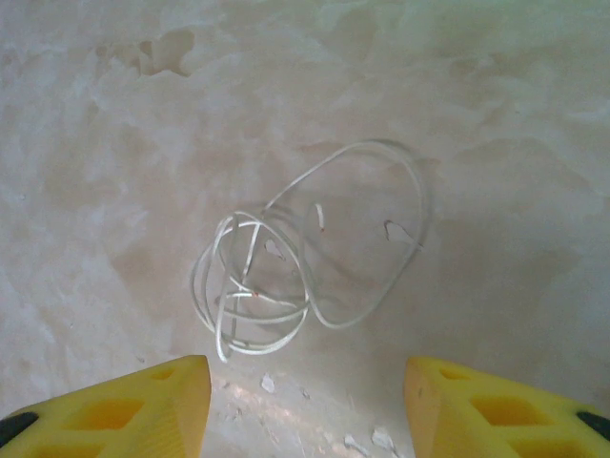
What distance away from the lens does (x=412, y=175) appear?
0.140 m

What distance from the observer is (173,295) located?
17.3 cm

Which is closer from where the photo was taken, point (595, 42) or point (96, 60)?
point (595, 42)

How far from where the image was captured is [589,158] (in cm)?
11.9

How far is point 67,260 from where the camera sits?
0.205 m

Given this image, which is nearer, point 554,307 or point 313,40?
point 554,307

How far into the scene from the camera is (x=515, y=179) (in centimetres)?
12.7

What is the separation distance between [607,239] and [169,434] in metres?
0.131

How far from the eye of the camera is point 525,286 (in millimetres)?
121

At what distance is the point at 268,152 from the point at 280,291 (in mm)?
61

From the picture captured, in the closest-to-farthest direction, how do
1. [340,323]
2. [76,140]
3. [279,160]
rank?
[340,323], [279,160], [76,140]

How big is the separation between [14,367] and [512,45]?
286mm

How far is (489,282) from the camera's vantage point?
0.125 metres

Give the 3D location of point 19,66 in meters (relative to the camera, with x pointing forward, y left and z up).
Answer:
(0.254, 0.195, 0.114)

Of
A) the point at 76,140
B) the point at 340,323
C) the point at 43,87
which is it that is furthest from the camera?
the point at 43,87

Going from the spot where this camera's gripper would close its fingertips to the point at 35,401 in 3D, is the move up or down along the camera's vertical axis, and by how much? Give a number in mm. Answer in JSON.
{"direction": "down", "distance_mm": 54}

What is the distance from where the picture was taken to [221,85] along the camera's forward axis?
18.3 cm

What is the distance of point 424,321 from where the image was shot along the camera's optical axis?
13.1cm

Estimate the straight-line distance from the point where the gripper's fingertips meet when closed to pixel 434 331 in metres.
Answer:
0.056

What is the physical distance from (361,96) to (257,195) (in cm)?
6.0

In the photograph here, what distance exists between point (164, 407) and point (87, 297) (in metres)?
0.156

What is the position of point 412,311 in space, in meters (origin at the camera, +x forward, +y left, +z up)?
(0.133, -0.038, -0.028)

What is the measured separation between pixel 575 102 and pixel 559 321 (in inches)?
2.83

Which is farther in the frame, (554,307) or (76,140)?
(76,140)

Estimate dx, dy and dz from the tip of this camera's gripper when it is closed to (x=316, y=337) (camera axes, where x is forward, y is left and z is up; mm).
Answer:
(51, -4, -5)

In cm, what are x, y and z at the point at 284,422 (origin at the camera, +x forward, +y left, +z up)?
(14.4, 0.8, -7.3)

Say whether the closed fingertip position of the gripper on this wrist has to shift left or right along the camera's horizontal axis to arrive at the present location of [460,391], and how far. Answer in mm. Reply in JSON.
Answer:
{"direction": "right", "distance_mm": 29}
